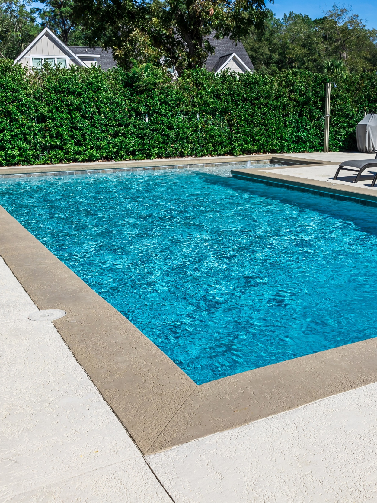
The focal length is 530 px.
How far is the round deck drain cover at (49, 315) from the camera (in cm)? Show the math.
Edge pixels: (28, 315), (65, 314)
Physical size ≈ 24.6 cm
Size in pixels = √((65 - 28)² + (315 - 314)²) = 37 px
Distance from the camera = focal length × physical size / size in pixels = 530 × 24.6 / 37 = 352.4 cm
